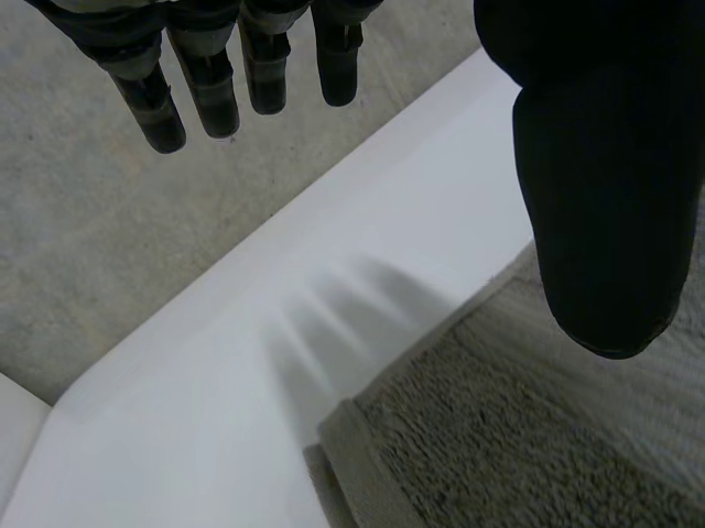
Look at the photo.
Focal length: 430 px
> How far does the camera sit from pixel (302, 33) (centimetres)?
50.9cm
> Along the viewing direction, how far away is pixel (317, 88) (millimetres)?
531mm
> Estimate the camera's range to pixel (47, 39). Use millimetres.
423mm
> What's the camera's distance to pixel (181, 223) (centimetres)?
51.2cm
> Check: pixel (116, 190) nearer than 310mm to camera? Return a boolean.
false
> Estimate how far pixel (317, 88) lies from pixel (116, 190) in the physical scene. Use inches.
10.4in
